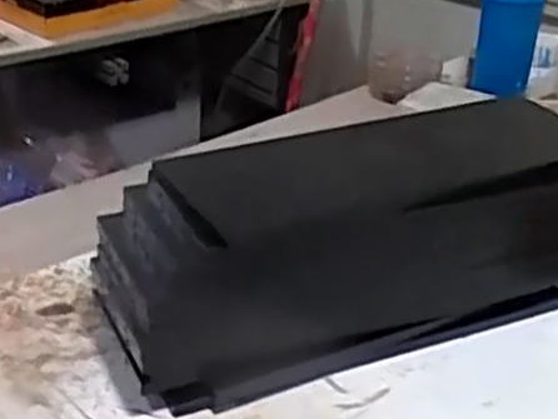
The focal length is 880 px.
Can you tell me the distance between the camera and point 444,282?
2.488 ft

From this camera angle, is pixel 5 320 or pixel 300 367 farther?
pixel 5 320

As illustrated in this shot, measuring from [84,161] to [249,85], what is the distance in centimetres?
51.9

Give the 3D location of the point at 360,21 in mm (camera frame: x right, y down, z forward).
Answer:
(196, -449, 2107)

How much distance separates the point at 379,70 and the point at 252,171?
66.3 cm

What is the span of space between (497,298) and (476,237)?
9.7 cm

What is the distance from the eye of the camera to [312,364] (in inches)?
28.34

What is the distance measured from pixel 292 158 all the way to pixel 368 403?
0.730ft

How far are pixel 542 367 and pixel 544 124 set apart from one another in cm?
24.7

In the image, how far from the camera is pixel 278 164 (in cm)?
77.3

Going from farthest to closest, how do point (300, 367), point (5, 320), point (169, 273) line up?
point (5, 320) > point (300, 367) > point (169, 273)

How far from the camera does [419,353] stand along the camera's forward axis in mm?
773

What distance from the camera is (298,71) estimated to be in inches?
82.43

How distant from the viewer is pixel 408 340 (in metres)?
0.768

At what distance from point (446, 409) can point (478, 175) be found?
0.648ft

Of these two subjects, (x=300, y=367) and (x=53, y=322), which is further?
(x=53, y=322)

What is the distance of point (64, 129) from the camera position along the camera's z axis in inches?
95.84

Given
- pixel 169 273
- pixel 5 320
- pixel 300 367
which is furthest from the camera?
pixel 5 320

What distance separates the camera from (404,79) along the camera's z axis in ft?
4.327

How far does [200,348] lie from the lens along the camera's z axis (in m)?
0.666

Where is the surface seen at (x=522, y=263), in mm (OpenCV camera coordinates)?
(230, 51, 827)

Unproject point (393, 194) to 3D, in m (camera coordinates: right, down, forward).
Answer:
(0.093, -0.012, 0.710)
